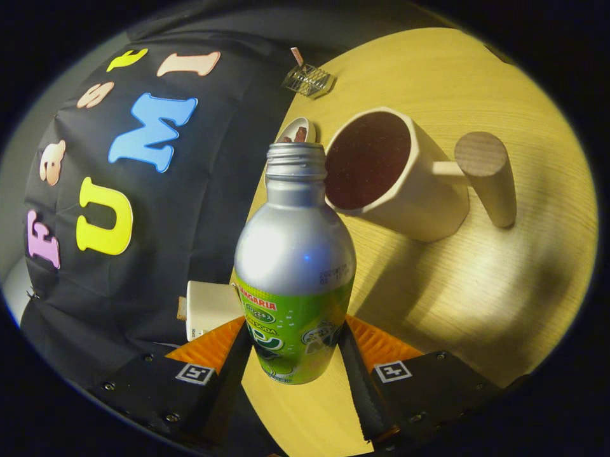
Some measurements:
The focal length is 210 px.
Along the camera's viewing axis, the small bowl at 298,132 is 42.1 centimetres out.
The vector from pixel 145,193 to pixel 413,332 has a length of 82.1 centimetres.
A straight line from the silver aluminium bottle at 294,267 to pixel 209,152 would be 71.5 centimetres long.
The estimated depth of the silver aluminium bottle at 294,267 from the camera is 7.9 centimetres.
Pixel 241,127 and the small bowl at 298,132 sit about 36.1 centimetres from each other.
From the viewpoint of this photo, pixel 188,348 is 8.2 centimetres away.
The distance from the camera to pixel 145,193 is 56.5 centimetres.
Pixel 447,268 and pixel 118,244 are 91.5 centimetres apart.
